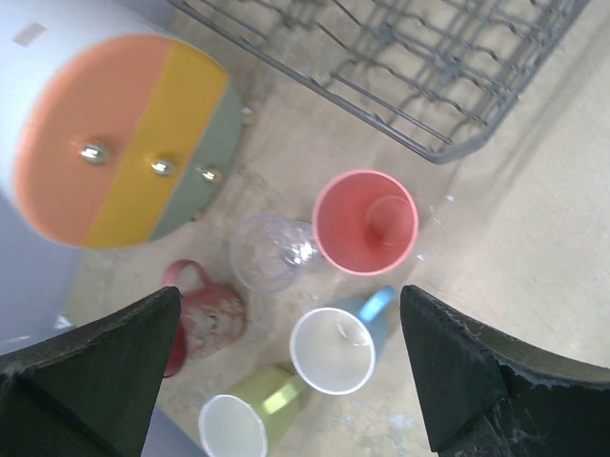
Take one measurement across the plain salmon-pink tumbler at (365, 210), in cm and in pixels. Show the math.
Physical span ≈ 8.7 cm
Edges: (365, 169), (365, 274)
Span in pixels = 274 - 169 = 105 px
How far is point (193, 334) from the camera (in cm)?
40.3
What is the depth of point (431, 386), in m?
0.112
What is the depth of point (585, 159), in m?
0.348
